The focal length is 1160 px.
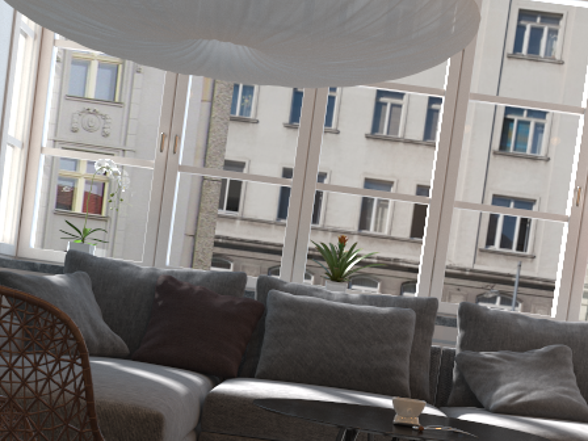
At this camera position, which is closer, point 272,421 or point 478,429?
point 478,429

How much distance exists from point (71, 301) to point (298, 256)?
4.46ft

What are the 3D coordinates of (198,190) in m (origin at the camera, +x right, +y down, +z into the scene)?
(-5.05, -1.52, 62.37)

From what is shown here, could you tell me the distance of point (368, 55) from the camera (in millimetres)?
3318

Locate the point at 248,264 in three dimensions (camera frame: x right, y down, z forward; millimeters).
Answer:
(-2420, 2359, 62252)

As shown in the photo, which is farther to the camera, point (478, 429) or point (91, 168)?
point (91, 168)

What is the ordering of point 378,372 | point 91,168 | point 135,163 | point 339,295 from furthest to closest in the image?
point 91,168 → point 135,163 → point 339,295 → point 378,372

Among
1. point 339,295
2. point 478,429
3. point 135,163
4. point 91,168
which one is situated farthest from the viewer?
point 91,168

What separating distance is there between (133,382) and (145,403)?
1.39 ft

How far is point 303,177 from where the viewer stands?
5824mm

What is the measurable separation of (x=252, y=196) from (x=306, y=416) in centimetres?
5983

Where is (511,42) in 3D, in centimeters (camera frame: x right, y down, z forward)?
(1080, -873, 5962)

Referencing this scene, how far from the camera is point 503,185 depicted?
58.9 metres

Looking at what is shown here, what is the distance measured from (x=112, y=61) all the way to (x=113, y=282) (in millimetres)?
60203

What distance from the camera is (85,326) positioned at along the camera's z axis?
4798 millimetres

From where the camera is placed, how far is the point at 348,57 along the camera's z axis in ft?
10.9

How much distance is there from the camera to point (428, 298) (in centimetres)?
522

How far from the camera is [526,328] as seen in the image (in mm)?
5110

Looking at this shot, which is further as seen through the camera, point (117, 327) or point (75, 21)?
point (117, 327)

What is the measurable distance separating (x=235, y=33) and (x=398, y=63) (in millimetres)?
514

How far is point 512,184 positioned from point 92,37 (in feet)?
185

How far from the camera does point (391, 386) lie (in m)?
4.84

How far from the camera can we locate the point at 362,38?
3.19 m
